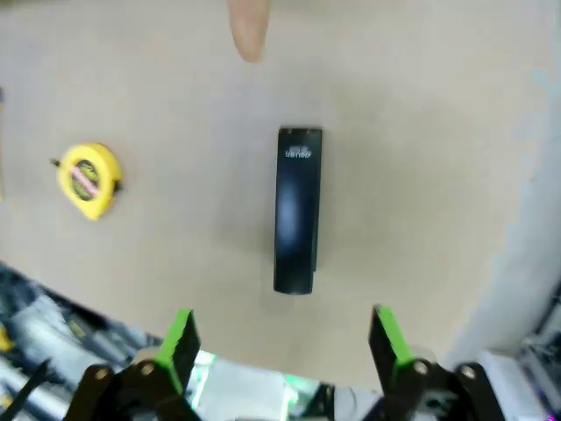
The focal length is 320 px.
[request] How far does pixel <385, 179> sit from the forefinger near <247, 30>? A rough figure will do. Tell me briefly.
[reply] Around 16 cm.
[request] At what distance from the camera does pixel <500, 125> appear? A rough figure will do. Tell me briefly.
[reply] Around 21 cm.
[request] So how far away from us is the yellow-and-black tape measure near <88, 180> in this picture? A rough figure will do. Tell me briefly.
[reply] Depth: 24 cm.
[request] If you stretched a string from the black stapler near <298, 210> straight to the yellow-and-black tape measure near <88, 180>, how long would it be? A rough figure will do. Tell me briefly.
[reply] approx 19 cm
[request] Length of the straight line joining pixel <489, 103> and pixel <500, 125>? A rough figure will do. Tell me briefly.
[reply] roughly 2 cm
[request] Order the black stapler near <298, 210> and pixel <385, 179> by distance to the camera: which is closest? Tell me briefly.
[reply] the black stapler near <298, 210>
